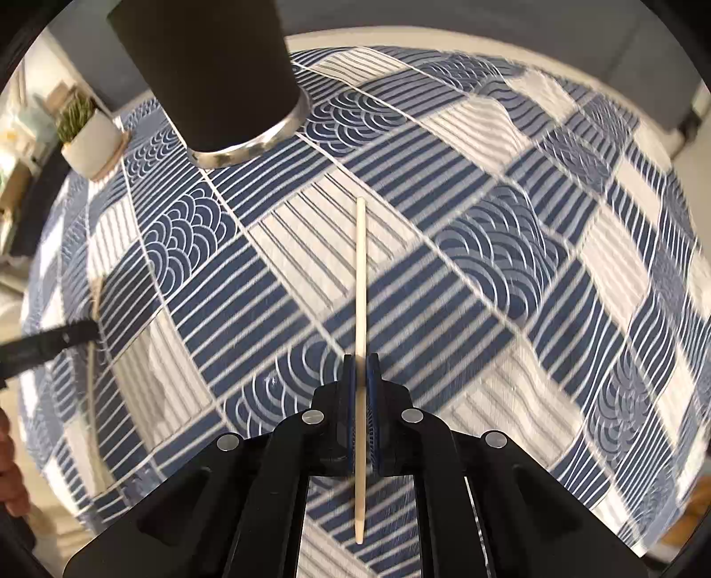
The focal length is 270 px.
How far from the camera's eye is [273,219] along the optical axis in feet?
0.52

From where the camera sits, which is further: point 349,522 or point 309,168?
point 309,168

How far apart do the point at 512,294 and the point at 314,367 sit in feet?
0.37

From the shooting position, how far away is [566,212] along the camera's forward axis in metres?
0.14

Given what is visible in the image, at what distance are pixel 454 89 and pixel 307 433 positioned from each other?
0.28 m

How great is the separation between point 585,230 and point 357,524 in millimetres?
233

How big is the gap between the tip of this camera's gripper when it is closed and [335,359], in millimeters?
12

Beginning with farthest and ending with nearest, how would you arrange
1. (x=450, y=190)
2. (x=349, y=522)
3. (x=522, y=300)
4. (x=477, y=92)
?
(x=477, y=92), (x=450, y=190), (x=522, y=300), (x=349, y=522)

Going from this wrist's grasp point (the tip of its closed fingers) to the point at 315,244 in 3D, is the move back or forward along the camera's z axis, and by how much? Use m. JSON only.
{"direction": "forward", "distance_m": 0.021}

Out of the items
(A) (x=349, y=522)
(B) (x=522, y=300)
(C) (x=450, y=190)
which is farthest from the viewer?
(C) (x=450, y=190)

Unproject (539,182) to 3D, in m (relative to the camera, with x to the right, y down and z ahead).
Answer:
(0.133, -0.081, 0.151)

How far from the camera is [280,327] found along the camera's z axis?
13.9cm

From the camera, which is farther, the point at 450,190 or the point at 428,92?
the point at 428,92

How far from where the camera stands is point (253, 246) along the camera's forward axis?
0.15 metres

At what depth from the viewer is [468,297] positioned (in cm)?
13.5

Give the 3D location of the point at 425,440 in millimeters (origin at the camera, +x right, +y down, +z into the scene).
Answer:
(20, 40, 67)

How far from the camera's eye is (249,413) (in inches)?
5.01

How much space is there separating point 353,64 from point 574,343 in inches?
12.21

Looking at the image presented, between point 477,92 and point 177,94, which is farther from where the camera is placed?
point 477,92

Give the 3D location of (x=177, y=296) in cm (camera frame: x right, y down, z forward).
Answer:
(-11.4, 0.0, 15.0)

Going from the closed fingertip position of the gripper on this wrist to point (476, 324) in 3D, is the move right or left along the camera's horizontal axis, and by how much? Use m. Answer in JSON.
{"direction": "right", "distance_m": 0.061}

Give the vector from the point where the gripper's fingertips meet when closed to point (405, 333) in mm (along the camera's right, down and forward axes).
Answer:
(24, -18, 4)

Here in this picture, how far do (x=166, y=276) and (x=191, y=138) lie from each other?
0.11 meters

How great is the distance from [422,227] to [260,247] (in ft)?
0.31

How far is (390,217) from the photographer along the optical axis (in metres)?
0.15

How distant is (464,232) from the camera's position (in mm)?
145

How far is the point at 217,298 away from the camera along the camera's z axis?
0.15m
